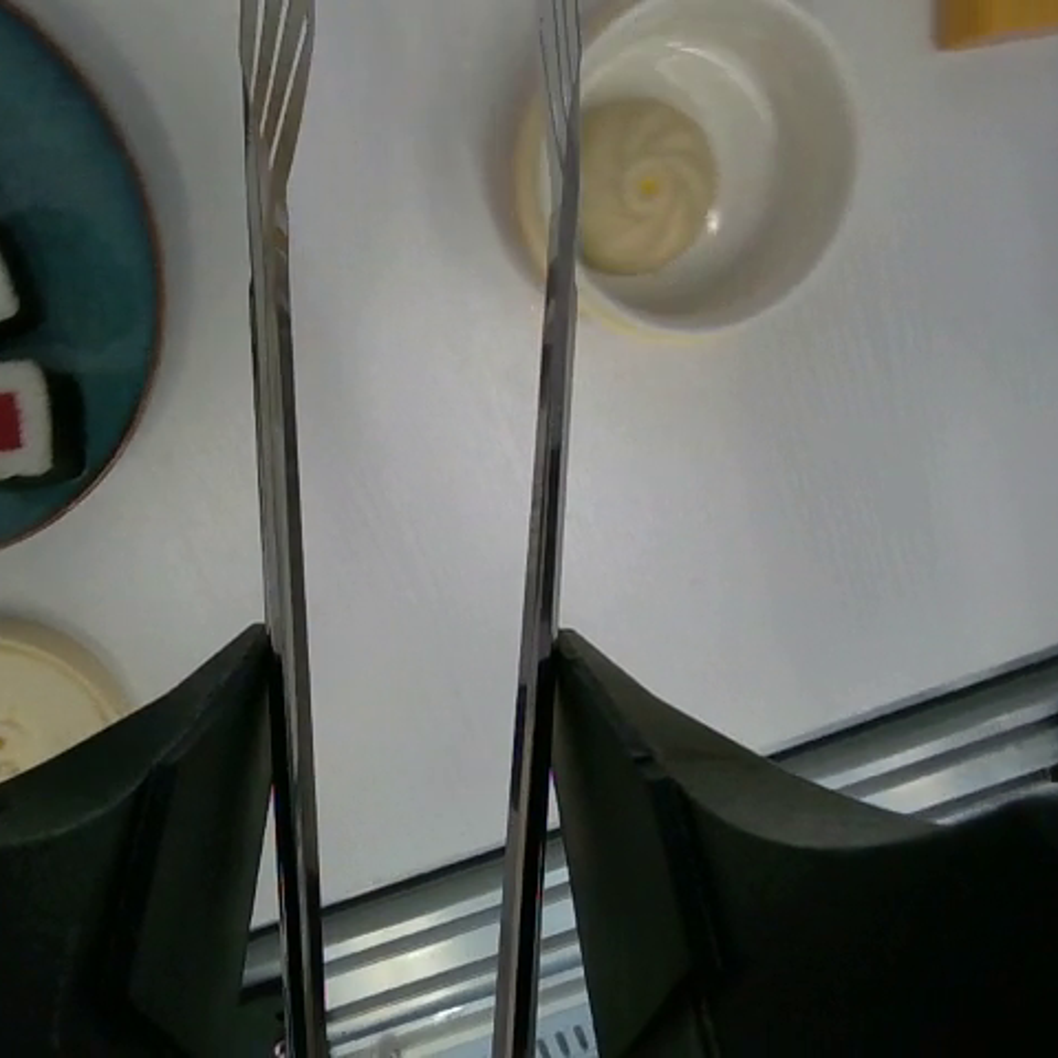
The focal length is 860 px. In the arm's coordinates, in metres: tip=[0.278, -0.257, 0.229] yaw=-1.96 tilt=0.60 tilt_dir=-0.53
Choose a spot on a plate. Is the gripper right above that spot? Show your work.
Plate: at (31, 153)
Where the gripper would land: (373, 442)
Offset right in the image ≈ -0.120 m
Offset up in the image ≈ 0.106 m
Image right, in the arm's axes = (cos(yaw), sin(yaw)) = (cos(-1.96), sin(-1.96)) = (-0.379, -0.925)
Image up, in the arm's axes = (-sin(yaw), cos(yaw)) = (0.925, -0.379)
Move = offset right × image right + offset up × image up = -0.120 × (-0.379, -0.925) + 0.106 × (0.925, -0.379) = (0.144, 0.071) m
New position = tip + move = (0.278, -0.257) + (0.144, 0.071) = (0.422, -0.186) m
Length of the move = √(0.144² + 0.071²) = 0.161 m
Lined up (within 0.02 m)? 0.161 ≥ 0.02, so no
